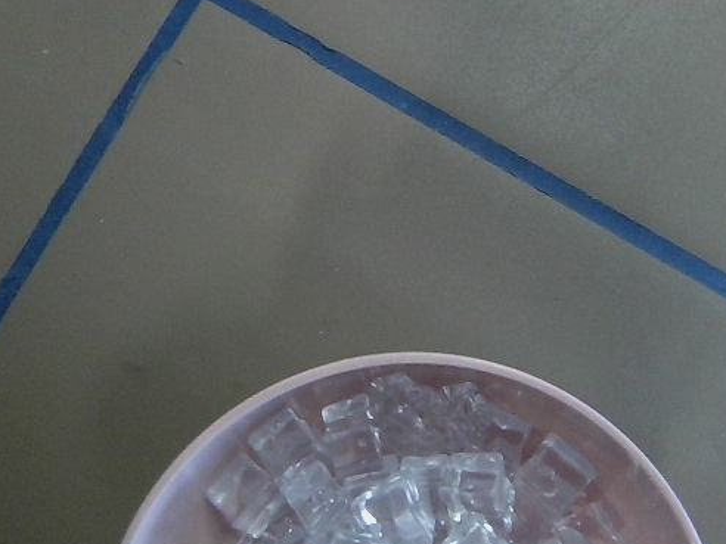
1. need distance the spot at (486, 168) to the spot at (223, 445)
I need it in meters.
0.171
2. How far do you reckon the spot at (611, 372) is from the spot at (639, 235), in meters?
0.066
3. Give me the range from the camera to the spot at (195, 409). I need it in meters.
0.322
4. Report the point-to-point distance between the spot at (652, 80) and the spot at (320, 513). I need it in meters.
0.245
5. Which one is closer to the lens, the spot at (639, 235) or the spot at (223, 445), in this image?
spot at (223, 445)
6. What depth does the camera see the spot at (486, 168) at, in meters?
0.319
7. Depth estimate for the spot at (320, 513), please. I need it in meters.
0.260
